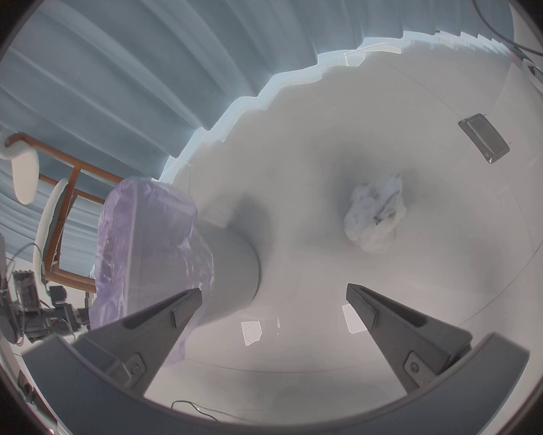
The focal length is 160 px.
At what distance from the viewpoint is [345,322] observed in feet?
0.678

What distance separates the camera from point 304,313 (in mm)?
246

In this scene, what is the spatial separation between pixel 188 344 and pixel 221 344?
5.51 inches

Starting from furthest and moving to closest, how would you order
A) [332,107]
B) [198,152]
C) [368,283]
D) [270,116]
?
[198,152] → [270,116] → [332,107] → [368,283]

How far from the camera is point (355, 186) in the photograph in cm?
26.7

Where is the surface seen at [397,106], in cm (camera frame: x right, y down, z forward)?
(29.5, -25.7, 25.4)

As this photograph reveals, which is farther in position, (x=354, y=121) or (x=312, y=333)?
(x=354, y=121)

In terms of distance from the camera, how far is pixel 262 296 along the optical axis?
0.292 m

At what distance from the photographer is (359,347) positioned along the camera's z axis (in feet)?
0.595

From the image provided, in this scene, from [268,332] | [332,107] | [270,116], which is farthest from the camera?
[270,116]

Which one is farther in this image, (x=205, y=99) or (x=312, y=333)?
(x=205, y=99)

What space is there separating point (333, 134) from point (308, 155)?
0.256 feet

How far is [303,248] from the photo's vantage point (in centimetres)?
28.3

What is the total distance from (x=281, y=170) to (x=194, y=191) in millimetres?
316

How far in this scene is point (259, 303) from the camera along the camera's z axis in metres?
0.291

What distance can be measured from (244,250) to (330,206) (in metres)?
0.182

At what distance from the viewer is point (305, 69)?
0.417 m

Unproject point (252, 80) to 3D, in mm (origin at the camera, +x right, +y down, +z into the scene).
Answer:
(-66, -461, 425)

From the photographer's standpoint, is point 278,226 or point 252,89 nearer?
point 278,226

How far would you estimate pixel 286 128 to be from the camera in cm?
39.3

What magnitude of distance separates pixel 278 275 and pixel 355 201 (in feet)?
0.626

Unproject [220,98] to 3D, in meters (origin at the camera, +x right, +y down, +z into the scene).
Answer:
(-0.198, -0.448, 0.493)

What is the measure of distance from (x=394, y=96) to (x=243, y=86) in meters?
0.470
